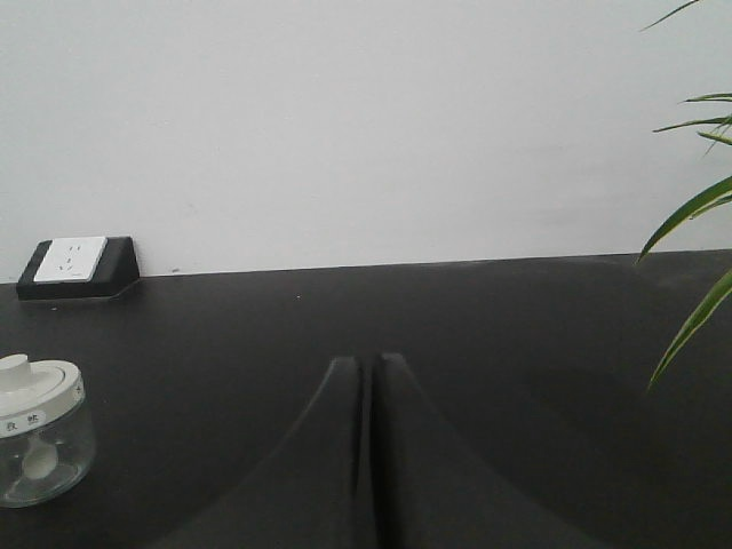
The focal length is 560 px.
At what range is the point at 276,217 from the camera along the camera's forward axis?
0.872m

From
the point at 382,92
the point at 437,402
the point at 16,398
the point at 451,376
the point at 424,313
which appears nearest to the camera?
the point at 16,398

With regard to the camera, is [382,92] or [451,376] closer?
[451,376]

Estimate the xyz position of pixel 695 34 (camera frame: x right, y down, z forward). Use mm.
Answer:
(448, -304, 762)

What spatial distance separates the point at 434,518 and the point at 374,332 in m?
0.574

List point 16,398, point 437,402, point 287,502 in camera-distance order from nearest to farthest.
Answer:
1. point 287,502
2. point 16,398
3. point 437,402

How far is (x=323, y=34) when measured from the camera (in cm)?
78.2

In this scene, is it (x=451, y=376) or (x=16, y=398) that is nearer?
(x=16, y=398)

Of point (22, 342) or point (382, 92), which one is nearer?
point (22, 342)

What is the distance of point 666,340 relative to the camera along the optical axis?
578 mm

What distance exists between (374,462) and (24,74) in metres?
0.933

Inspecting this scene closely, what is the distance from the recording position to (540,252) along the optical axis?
34.13 inches

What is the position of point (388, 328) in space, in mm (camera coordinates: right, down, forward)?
(28, 80, 646)

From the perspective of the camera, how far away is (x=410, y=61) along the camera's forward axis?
787 millimetres

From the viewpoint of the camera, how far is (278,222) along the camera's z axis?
87.5 cm

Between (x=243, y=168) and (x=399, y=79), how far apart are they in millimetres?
267

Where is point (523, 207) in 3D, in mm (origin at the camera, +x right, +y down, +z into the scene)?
(240, -78, 847)

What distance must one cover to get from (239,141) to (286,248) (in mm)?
178

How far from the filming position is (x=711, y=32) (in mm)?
761

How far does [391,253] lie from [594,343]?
1.212 ft

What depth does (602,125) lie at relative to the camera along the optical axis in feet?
2.643

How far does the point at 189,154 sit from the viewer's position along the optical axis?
2.786ft

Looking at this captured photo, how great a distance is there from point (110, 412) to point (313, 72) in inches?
20.42
